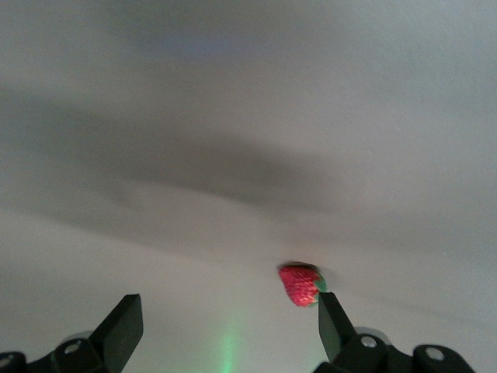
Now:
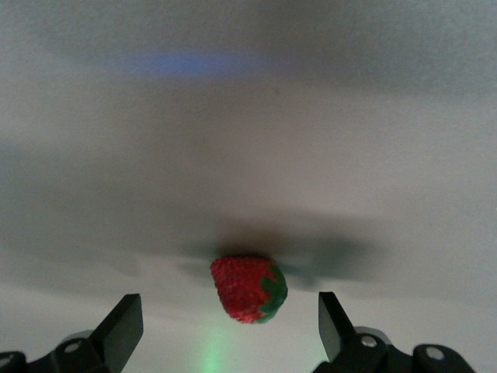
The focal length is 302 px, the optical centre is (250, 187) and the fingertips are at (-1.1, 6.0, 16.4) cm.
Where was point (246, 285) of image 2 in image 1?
[306, 282]
